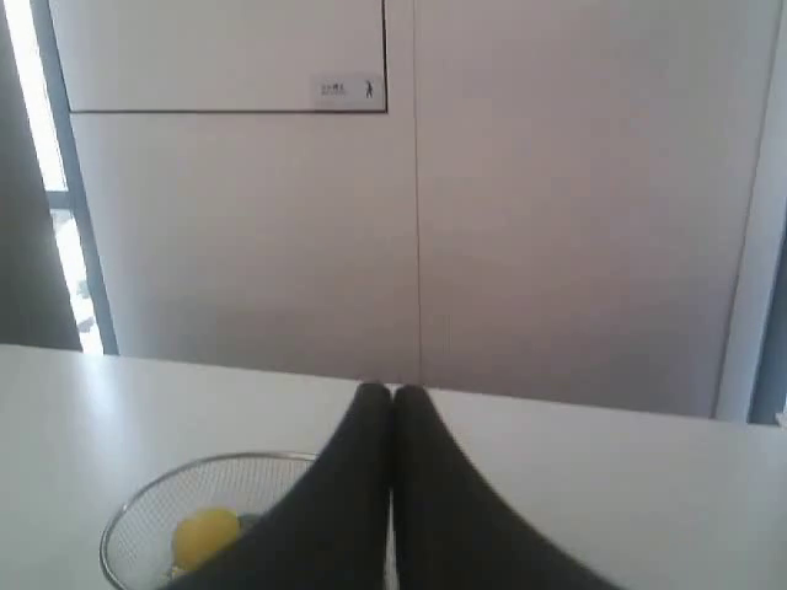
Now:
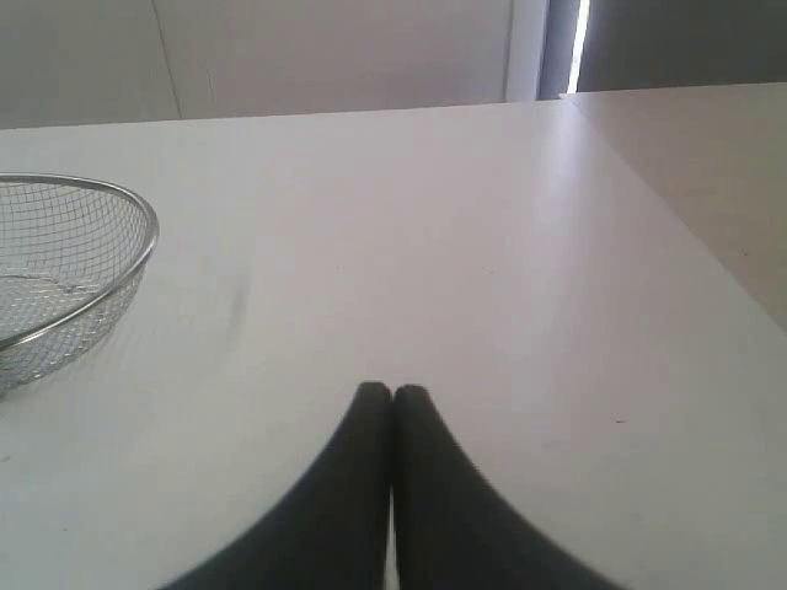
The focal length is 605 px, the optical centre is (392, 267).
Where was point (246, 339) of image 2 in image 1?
out of view
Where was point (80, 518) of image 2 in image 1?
out of view
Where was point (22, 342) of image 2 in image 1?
out of view
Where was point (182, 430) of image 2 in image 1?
out of view
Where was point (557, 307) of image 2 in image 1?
out of view
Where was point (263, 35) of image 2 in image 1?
[511, 293]
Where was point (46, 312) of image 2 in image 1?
hidden
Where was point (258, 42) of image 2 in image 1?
[506, 298]
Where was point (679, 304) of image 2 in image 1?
out of view
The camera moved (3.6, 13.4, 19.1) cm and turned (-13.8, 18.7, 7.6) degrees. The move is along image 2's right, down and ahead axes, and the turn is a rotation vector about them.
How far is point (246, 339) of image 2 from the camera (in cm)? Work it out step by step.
Match in image 1: out of view, so can't triangulate
Depth by eye ≈ 38.8 cm
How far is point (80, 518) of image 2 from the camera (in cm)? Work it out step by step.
Match in image 1: out of view, so can't triangulate
Depth by eye ≈ 28.7 cm
